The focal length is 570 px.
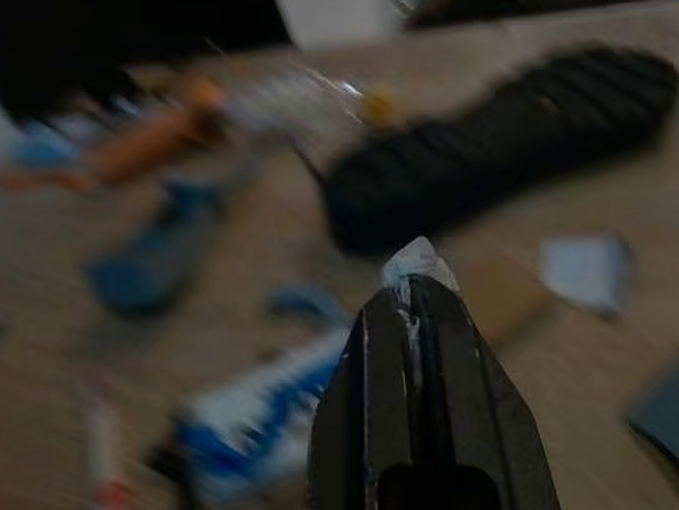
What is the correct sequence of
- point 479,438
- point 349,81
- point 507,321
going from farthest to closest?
point 349,81, point 507,321, point 479,438

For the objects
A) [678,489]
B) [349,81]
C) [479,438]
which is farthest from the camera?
[349,81]

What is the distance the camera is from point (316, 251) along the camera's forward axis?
11.47 inches

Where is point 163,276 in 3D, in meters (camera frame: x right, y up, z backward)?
(-0.092, -0.011, -0.303)

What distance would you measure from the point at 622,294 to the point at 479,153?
0.288ft

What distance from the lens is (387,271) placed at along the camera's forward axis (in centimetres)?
12.0

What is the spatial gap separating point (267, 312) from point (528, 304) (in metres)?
0.12

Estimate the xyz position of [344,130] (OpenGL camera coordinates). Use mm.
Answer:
(4, 81, -363)

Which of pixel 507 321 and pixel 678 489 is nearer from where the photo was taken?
pixel 678 489

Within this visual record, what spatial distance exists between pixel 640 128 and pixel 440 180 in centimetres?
10.1

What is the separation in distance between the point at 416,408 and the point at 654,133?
0.25m

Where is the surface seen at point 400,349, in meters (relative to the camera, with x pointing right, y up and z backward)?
(0.009, -0.014, -0.085)

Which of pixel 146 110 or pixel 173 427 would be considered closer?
pixel 173 427

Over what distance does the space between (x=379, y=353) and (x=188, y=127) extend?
1.255 feet

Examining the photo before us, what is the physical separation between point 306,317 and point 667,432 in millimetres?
146

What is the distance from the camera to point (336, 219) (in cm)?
26.0

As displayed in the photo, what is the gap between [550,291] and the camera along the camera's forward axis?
224mm

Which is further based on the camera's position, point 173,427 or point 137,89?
point 137,89

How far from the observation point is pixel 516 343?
0.701 feet

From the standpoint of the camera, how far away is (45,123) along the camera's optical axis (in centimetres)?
54.0

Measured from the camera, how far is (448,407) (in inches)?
2.86

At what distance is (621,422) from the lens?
0.596 feet

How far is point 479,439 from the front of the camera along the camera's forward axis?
0.07m
